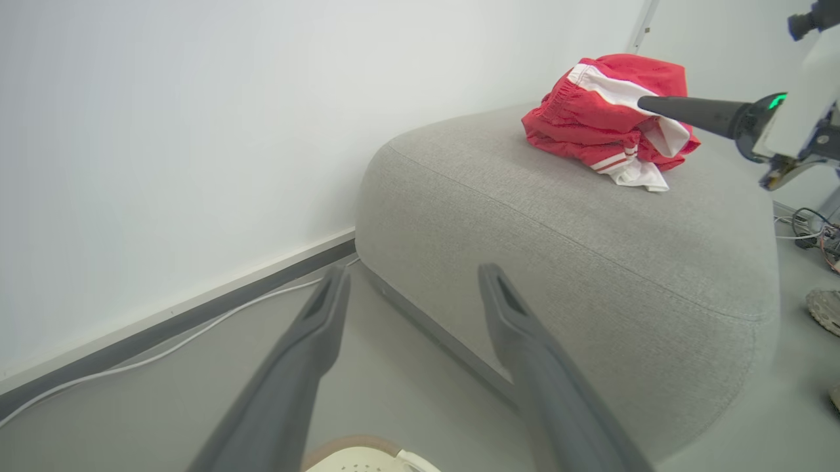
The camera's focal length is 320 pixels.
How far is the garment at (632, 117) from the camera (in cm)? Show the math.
Real span ≈ 18.5 cm
Opposite edges: (556, 83), (696, 146)
Apparent span = √((696 - 556)² + (146 - 83)²) = 154 px
Distance = focal length × real span / apparent span = 320 × 18.5 / 154 = 38.4 cm
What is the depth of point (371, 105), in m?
0.620
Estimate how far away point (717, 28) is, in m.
1.146
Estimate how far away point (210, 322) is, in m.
0.582
